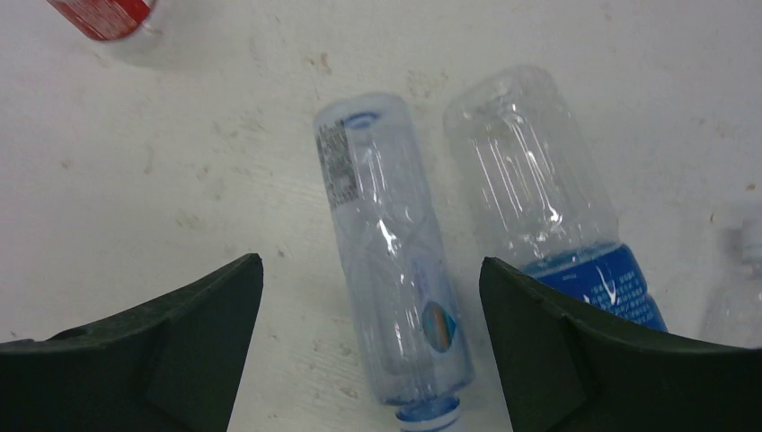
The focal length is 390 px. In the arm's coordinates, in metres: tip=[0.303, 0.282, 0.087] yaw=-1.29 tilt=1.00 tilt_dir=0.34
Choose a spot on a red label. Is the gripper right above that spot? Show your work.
Red label: at (107, 18)
Spot straight below the gripper: (382, 263)
Error right in the image ≈ -0.166 m
Error up in the image ≈ 0.146 m
Image right, in the arm's axes = (cos(yaw), sin(yaw)) = (cos(-1.29), sin(-1.29)) = (0.277, -0.961)
Image up, in the arm's axes = (-sin(yaw), cos(yaw)) = (0.961, 0.277)
Move = error right × image right + error up × image up = -0.166 × (0.277, -0.961) + 0.146 × (0.961, 0.277) = (0.094, 0.200) m
Goal = tip + move = (0.303, 0.282) + (0.094, 0.200) = (0.397, 0.482) m
Distance to move = √(0.094² + 0.200²) = 0.221 m
Lined up (within 0.02 m)? 0.221 ≥ 0.02, so no
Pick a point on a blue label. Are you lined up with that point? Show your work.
Blue label: at (604, 283)
Spot straight below the gripper: (382, 263)
Error right in the image ≈ 0.098 m
Error up in the image ≈ -0.009 m
Image right, in the arm's axes = (cos(yaw), sin(yaw)) = (cos(-1.29), sin(-1.29)) = (0.277, -0.961)
Image up, in the arm's axes = (-sin(yaw), cos(yaw)) = (0.961, 0.277)
Move = error right × image right + error up × image up = 0.098 × (0.277, -0.961) + (-0.009) × (0.961, 0.277) = (0.018, -0.097) m
Goal = tip + move = (0.303, 0.282) + (0.018, -0.097) = (0.321, 0.185) m
Distance to move = √(0.018² + (-0.097)²) = 0.099 m
Lined up (within 0.02 m)? 0.099 ≥ 0.02, so no
